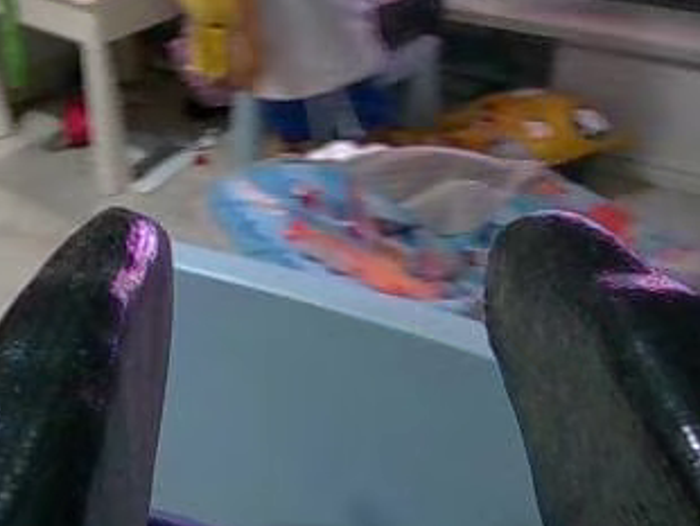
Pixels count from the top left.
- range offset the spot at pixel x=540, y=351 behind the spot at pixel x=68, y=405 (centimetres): 2.3
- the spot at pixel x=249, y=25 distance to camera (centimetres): 111.7
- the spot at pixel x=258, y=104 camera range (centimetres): 147.0
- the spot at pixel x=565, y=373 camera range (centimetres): 8.0
